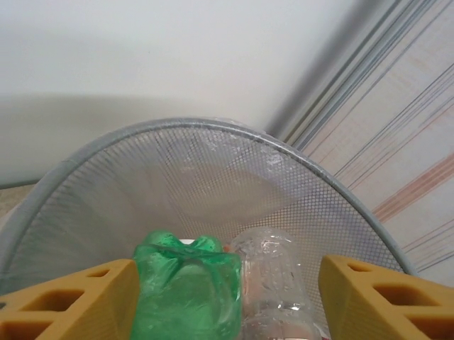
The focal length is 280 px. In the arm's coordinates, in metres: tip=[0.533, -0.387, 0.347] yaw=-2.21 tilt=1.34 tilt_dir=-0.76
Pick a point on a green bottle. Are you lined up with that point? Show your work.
Green bottle: at (189, 297)
Spot straight below the gripper: (190, 307)
Offset right in the picture ≈ 0.000 m
Offset up in the picture ≈ 0.004 m
Picture right, in the arm's axes = (cos(yaw), sin(yaw)) = (cos(-2.21), sin(-2.21)) = (-0.597, -0.803)
Picture up, in the arm's axes = (-sin(yaw), cos(yaw)) = (0.803, -0.597)
Move = offset right × picture right + offset up × picture up = 0.000 × (-0.597, -0.803) + 0.004 × (0.803, -0.597) = (0.003, -0.002) m
Goal = tip + move = (0.533, -0.387) + (0.003, -0.002) = (0.536, -0.389) m
Distance to move = √(0.003² + (-0.002)²) = 0.004 m
Lined up (within 0.02 m)? 0.004 < 0.02, so yes
